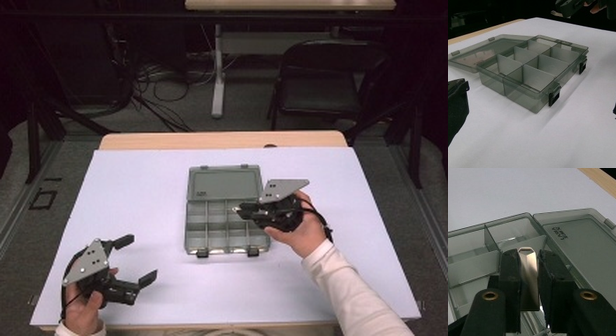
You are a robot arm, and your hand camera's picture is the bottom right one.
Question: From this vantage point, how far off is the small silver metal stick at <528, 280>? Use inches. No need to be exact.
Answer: Roughly 4 in.

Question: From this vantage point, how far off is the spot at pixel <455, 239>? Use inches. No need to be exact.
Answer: Roughly 9 in.

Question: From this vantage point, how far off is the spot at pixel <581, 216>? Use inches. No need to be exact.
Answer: Roughly 13 in.

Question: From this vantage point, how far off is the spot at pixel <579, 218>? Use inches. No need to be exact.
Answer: Roughly 13 in.

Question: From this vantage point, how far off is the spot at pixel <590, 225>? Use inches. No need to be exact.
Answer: Roughly 13 in.

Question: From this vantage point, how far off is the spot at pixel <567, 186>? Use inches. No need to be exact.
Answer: Roughly 16 in.

